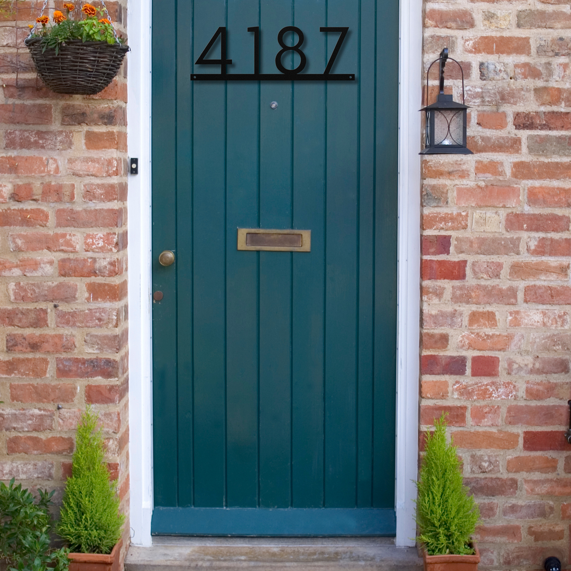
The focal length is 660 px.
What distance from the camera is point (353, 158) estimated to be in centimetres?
253

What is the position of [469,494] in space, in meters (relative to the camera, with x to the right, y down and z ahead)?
(0.68, 0.77, 2.45)

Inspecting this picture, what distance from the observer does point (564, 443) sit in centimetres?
243

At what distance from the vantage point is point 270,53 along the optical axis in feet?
8.23

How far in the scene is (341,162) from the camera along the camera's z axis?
2.53m

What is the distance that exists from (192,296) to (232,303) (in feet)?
0.53

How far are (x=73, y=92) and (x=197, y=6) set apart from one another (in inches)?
24.3

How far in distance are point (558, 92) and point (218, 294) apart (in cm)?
144

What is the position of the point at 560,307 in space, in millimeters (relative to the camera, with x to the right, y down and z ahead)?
(990, 81, 2377)

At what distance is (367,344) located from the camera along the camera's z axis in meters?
2.58

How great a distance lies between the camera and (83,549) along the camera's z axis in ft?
7.49

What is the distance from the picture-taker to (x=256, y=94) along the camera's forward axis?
2.52m

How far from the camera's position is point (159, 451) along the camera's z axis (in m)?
2.64

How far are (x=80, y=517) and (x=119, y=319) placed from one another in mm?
701

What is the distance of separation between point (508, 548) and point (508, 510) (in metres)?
0.15

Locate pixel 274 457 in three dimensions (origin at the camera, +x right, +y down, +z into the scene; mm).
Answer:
(-43, 688, 2641)

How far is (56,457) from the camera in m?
2.43

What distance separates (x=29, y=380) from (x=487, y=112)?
6.23 feet
